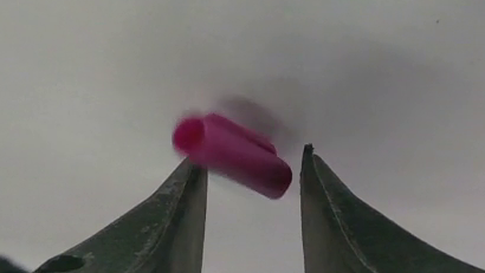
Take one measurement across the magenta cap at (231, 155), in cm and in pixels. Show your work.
Actual size ≈ 1.4 cm
Endpoints: (223, 175), (245, 128)
Size in pixels = sqrt((245 - 223)^2 + (175 - 128)^2) = 52 px
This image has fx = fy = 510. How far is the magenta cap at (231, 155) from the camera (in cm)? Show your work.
Distance = focal length * actual size / size in pixels = 510 * 1.4 / 52 = 13.7 cm
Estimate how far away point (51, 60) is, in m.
0.115
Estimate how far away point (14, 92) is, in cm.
12.1
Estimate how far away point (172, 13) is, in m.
0.108
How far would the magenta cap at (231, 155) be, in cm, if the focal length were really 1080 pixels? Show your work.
Distance = focal length * actual size / size in pixels = 1080 * 1.4 / 52 = 29.1 cm
